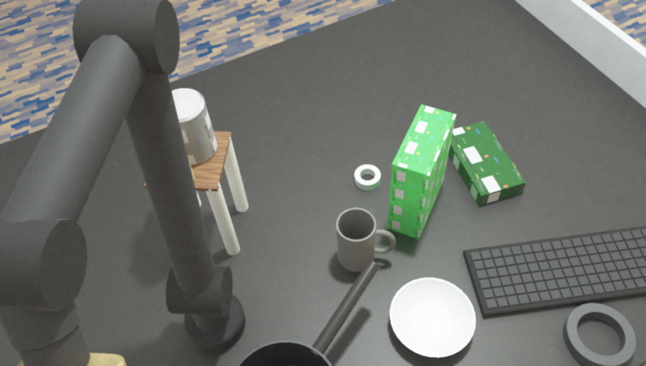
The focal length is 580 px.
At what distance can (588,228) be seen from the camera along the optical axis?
3.618ft

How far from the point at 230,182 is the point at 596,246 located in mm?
684

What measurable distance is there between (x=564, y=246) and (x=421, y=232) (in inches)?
10.23

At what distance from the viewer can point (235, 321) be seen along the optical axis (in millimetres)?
985

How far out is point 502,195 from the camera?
114.2cm

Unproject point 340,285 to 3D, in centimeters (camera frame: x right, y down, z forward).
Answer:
(3.3, 18.7, 105.5)

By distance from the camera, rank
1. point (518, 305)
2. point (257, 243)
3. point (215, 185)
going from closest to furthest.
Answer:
point (215, 185)
point (518, 305)
point (257, 243)

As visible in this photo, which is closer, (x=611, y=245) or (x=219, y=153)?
(x=219, y=153)

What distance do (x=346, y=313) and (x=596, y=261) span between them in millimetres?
478

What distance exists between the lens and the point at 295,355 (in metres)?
0.94

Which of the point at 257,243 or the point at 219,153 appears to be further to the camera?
the point at 257,243

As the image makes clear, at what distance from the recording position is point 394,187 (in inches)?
39.87

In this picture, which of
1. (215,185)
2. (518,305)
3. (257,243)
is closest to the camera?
(215,185)

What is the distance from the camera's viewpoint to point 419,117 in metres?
1.02

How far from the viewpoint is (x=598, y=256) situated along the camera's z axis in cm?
104.7

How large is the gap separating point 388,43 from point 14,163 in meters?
0.91

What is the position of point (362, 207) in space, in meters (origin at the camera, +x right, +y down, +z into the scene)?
(0.080, 0.049, 1.155)

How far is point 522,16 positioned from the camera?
1.49 metres

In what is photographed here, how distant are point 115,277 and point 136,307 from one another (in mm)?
80

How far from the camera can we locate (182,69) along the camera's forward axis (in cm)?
251.6

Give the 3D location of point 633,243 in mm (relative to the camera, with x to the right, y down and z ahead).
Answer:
(568, 111, 1059)

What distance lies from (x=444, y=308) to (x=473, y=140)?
0.37 metres
